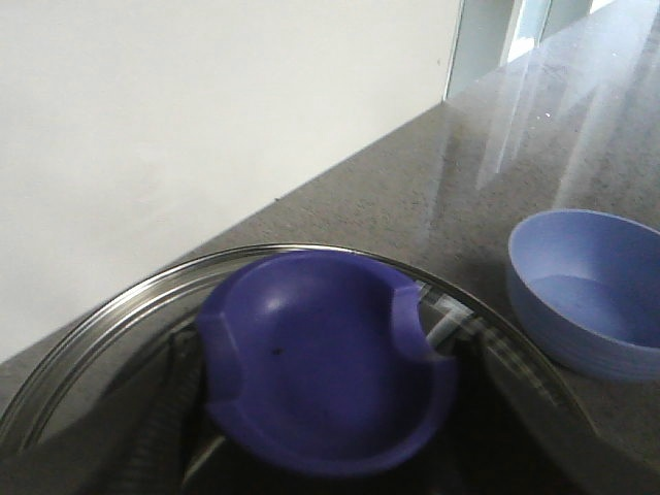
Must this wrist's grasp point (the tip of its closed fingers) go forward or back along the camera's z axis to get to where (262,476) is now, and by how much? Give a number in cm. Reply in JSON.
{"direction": "forward", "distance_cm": 2.6}

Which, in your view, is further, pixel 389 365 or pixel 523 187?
pixel 523 187

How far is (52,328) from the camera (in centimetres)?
37.7

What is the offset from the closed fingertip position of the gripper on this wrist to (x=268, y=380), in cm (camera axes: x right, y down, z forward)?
(-1.4, 0.2, 0.1)

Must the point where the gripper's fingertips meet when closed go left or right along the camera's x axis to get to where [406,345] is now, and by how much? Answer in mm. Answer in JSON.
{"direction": "right", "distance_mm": 19}

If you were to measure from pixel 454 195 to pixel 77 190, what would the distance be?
0.370 m

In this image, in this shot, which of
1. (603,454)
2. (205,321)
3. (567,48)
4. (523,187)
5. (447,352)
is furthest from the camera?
(567,48)

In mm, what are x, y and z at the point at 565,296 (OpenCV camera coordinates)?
(192, 57, 419)

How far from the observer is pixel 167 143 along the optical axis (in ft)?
1.286

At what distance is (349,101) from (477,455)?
507 millimetres

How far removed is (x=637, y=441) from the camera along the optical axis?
1.092 feet

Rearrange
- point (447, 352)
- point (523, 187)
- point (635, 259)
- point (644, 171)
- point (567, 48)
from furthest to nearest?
point (567, 48) > point (644, 171) > point (523, 187) > point (635, 259) > point (447, 352)

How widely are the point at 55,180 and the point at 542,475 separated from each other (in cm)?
33.9

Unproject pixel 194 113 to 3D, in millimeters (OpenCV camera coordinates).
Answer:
(-107, -89, 401)

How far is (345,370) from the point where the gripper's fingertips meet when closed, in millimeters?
7

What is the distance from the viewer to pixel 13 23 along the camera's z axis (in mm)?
279

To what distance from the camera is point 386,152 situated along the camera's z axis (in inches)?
24.39

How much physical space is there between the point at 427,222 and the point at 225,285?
1.328 feet

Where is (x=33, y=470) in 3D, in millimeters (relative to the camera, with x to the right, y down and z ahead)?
(-36, 30, 62)

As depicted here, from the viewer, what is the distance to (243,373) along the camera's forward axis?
0.360 ft

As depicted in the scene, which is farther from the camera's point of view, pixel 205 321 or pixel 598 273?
pixel 598 273

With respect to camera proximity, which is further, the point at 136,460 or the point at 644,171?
the point at 644,171

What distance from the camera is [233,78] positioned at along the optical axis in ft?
1.377

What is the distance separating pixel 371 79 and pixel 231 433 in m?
0.538

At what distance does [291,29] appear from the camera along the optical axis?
0.450 m

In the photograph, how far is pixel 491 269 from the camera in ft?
1.503

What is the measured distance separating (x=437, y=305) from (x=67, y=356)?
129 mm
